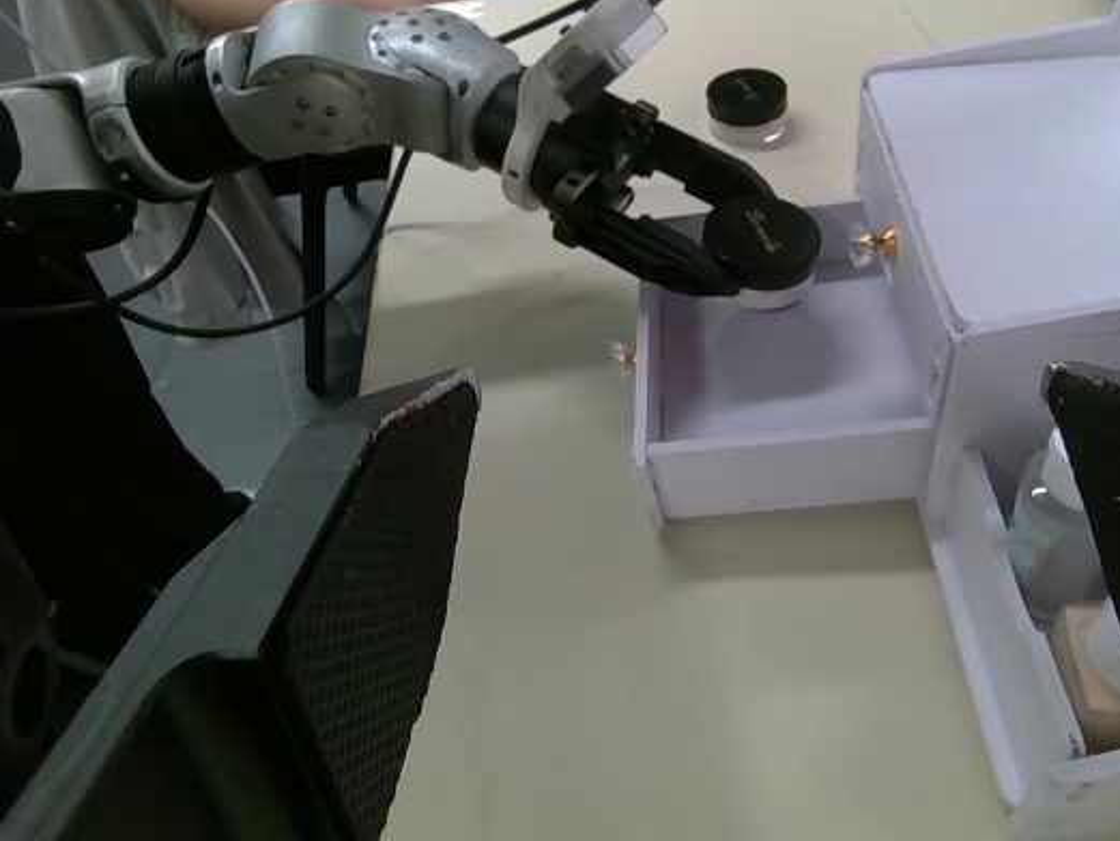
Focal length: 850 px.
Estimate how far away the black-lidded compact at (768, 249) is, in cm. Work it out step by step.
Actual size: about 5.4 cm
Edges: (736, 199), (801, 300)
Size in pixels = sqrt((801 - 736)^2 + (300 - 199)^2) = 120 px
Distance = focal length * actual size / size in pixels = 850 * 5.4 / 120 = 38.2 cm
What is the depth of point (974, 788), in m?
0.28
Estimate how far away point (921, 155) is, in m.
0.33
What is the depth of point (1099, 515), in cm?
9.2
